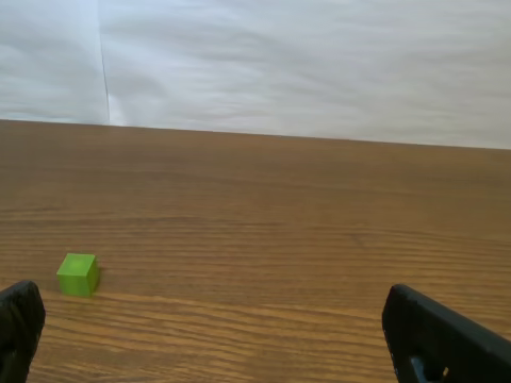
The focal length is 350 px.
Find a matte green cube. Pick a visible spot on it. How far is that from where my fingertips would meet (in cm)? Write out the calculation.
Where the fingertips would meet: pixel (212, 302), depth ≈ 9.9 cm
Matte green cube: pixel (79, 271), depth ≈ 30.4 cm
Forward = object depth - fingertip depth = 30.4 - 9.9 = 20.5 cm
Right of the fingertips ≈ -11.6 cm
Down from the fingertips ≈ 3.6 cm
Straight-line distance = √(forward² + right² + down²) = √(20.5² + (-11.6)² + 3.6²) = 23.8 cm
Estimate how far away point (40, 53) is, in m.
0.593
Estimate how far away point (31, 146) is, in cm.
57.3
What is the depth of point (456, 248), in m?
0.390
